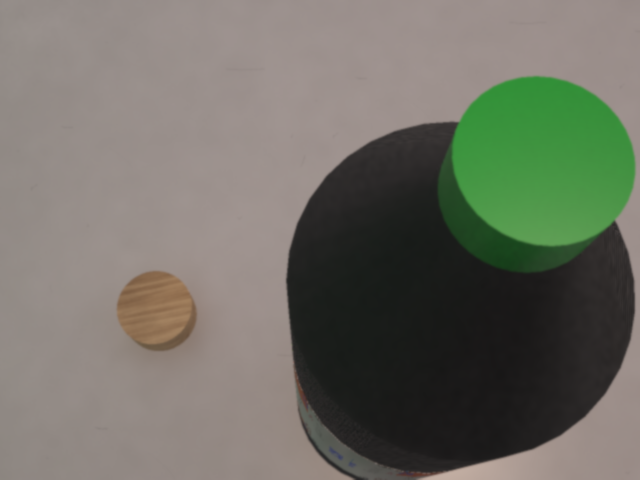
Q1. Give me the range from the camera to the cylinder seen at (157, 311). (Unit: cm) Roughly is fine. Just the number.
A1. 43

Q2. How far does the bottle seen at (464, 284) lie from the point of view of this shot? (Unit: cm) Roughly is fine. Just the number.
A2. 16

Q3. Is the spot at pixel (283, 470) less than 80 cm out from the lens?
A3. yes

